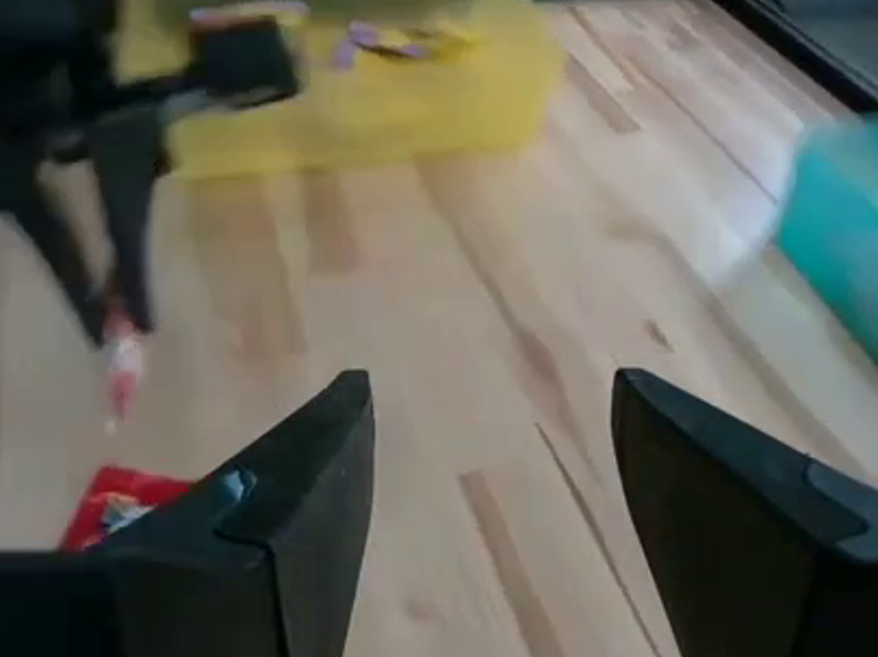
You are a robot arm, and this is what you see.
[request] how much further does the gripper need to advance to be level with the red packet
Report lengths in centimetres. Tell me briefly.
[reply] Roughly 13.6 centimetres.
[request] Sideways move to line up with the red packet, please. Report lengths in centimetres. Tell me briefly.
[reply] Something like 13.6 centimetres left.
